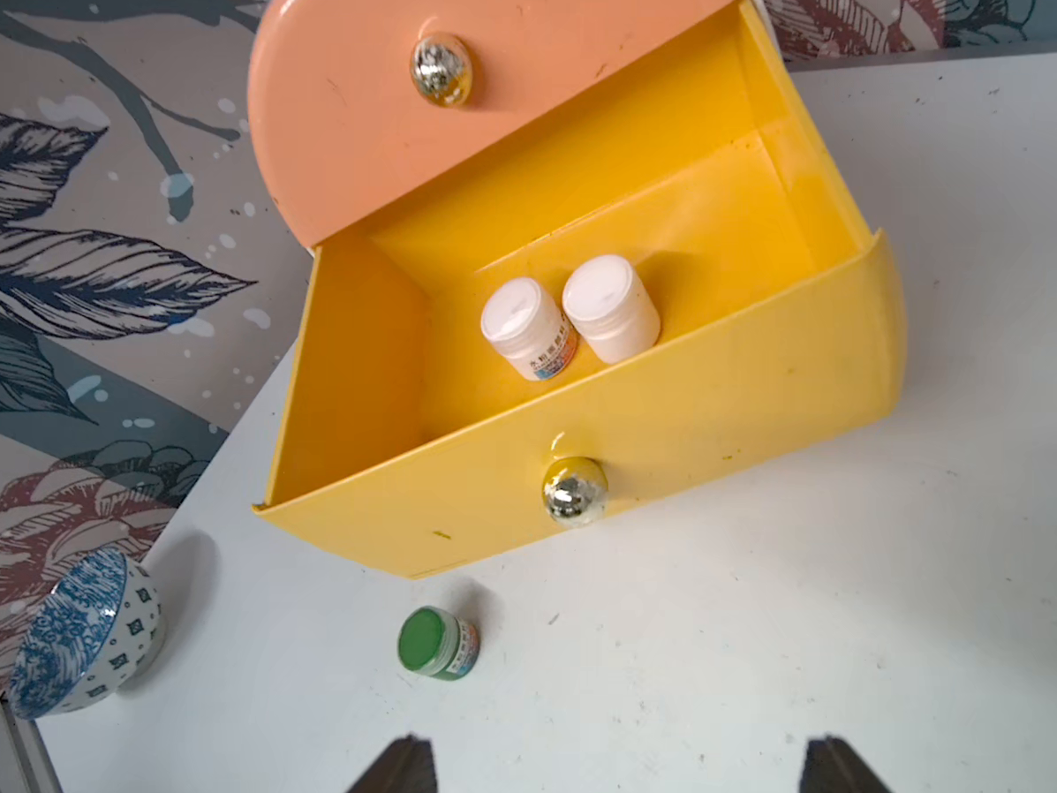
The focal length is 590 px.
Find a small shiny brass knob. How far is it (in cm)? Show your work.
Location: (576, 487)
Endpoints: (544, 499), (606, 484)
Span in pixels = sqrt((606 - 544)**2 + (499 - 484)**2) = 64 px
Actual span ~ 2.1 cm
Depth = focal length * actual span / span in pixels = 590 * 2.1 / 64 = 19.4 cm
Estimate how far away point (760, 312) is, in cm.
15.7
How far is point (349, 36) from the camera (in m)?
0.206
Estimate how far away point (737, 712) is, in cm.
27.7
